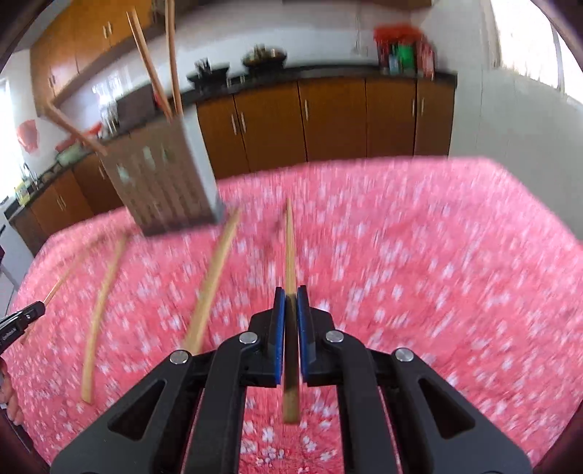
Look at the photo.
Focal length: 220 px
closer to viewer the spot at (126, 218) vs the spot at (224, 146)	The spot at (126, 218)
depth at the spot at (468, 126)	107.3 cm
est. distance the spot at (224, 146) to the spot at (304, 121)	51.8 cm
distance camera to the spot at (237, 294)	19.6 cm
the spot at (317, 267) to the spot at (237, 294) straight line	7.9 cm
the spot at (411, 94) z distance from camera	111.0 cm
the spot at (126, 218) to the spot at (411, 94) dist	161.8 cm
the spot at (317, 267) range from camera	21.0 cm
